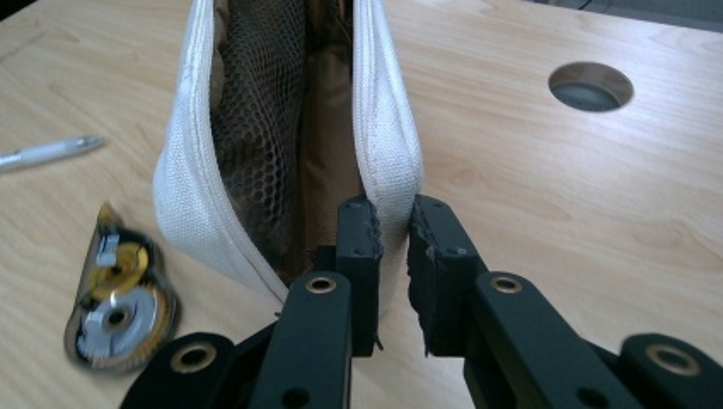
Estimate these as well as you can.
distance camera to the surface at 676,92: 9 in
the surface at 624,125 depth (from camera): 9 in
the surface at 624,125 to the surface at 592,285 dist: 4 in
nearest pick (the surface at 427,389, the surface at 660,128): The surface at 427,389
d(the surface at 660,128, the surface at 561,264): 4 in
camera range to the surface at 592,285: 7 in
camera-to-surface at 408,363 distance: 6 in
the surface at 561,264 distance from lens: 7 in
